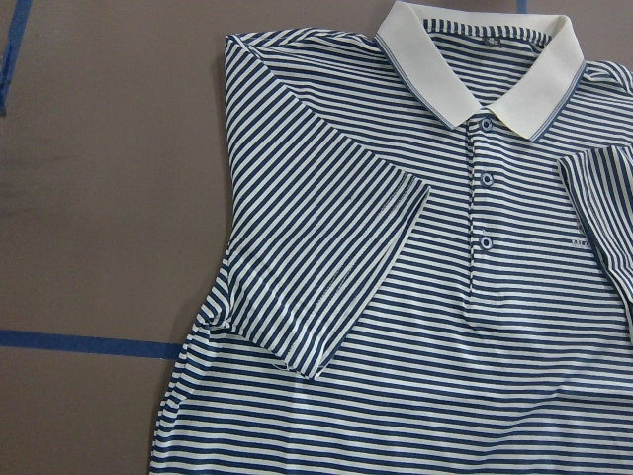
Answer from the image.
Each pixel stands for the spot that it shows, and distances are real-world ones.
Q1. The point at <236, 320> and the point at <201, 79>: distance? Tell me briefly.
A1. approx 182 millimetres

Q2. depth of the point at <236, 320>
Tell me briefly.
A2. Approximately 302 millimetres.

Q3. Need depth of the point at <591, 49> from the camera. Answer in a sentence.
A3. It's roughly 421 millimetres from the lens.

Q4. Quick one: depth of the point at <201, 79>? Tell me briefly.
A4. Approximately 347 millimetres.

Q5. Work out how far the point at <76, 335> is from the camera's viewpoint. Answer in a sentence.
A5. It's about 289 millimetres away.

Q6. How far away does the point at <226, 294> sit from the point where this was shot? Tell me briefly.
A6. Approximately 302 millimetres.

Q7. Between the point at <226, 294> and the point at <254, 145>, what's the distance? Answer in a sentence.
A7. It's about 110 millimetres.

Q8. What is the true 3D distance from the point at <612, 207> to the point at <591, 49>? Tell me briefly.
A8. roughly 154 millimetres

